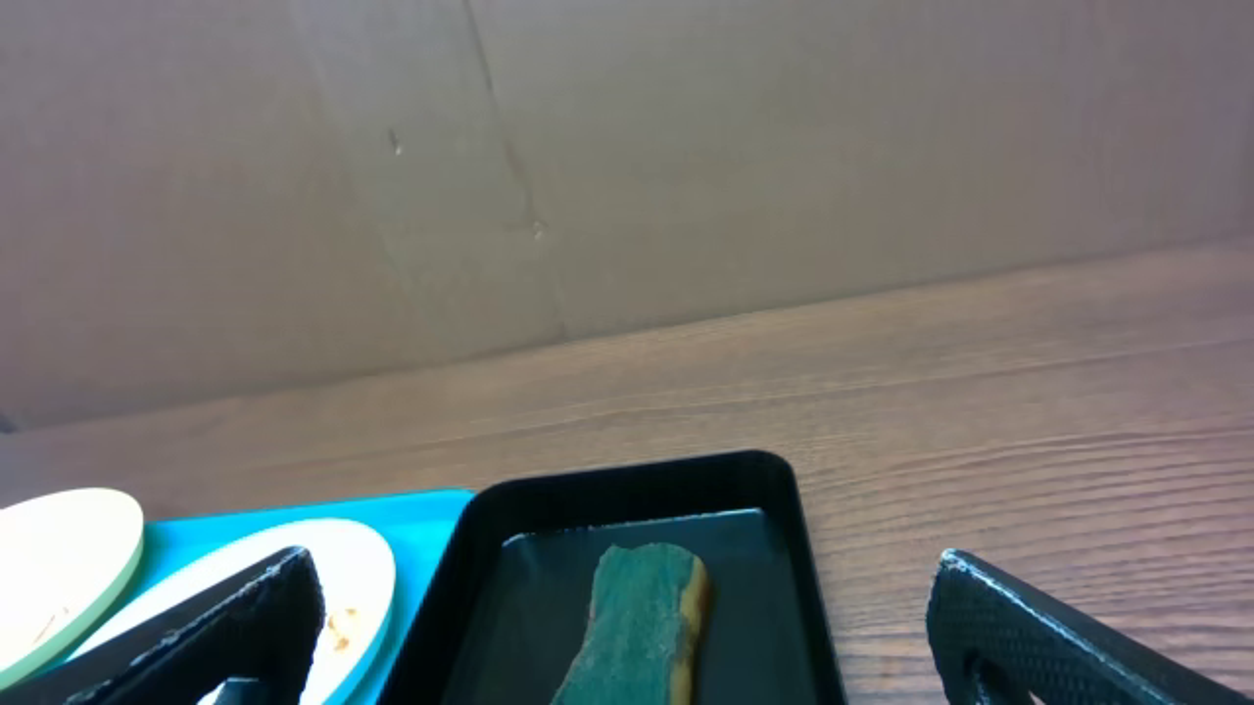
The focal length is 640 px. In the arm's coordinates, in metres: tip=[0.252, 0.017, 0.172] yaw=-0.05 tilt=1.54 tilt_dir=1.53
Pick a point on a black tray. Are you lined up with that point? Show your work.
Black tray: at (494, 639)
Spot straight below the gripper: below the image
Error right in the image ≈ -0.107 m
Error up in the image ≈ 0.152 m
Image right, in the arm's axes = (cos(yaw), sin(yaw)) = (cos(-0.05), sin(-0.05)) = (0.999, -0.050)
Image up, in the arm's axes = (-sin(yaw), cos(yaw)) = (0.050, 0.999)
Move = error right · image right + error up · image up = -0.107 · (0.999, -0.050) + 0.152 · (0.050, 0.999) = (-0.099, 0.157) m
New position = tip + move = (0.252, 0.017) + (-0.099, 0.157) = (0.153, 0.174) m
Distance to move = √((-0.099)² + 0.157²) = 0.186 m
Lined up (within 0.02 m)? 0.186 ≥ 0.02, so no
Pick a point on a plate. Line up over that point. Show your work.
Plate: at (349, 551)
Spot straight below the gripper: below the image
Error right in the image ≈ -0.209 m
Error up in the image ≈ 0.223 m
Image right, in the arm's axes = (cos(yaw), sin(yaw)) = (cos(-0.05), sin(-0.05)) = (0.999, -0.050)
Image up, in the arm's axes = (-sin(yaw), cos(yaw)) = (0.050, 0.999)
Move = error right · image right + error up · image up = -0.209 · (0.999, -0.050) + 0.223 · (0.050, 0.999) = (-0.198, 0.233) m
New position = tip + move = (0.252, 0.017) + (-0.198, 0.233) = (0.054, 0.250) m
Distance to move = √((-0.198)² + 0.233²) = 0.306 m
Lined up to begin with (within 0.02 m)? 0.306 ≥ 0.02, so no
